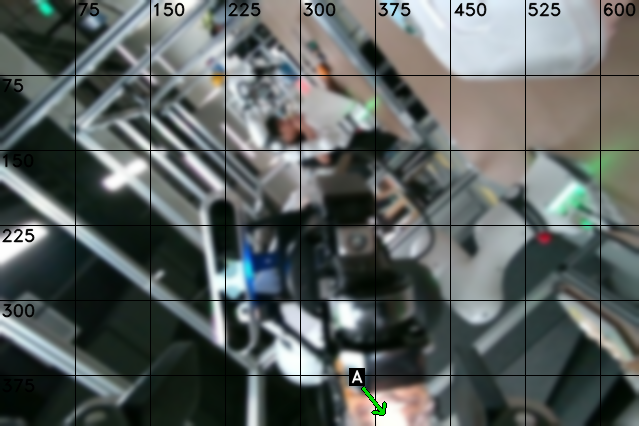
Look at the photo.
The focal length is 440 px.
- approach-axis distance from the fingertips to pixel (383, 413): 4 inches.
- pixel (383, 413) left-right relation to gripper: Right.
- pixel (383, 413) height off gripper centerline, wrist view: Down by 3 inches.
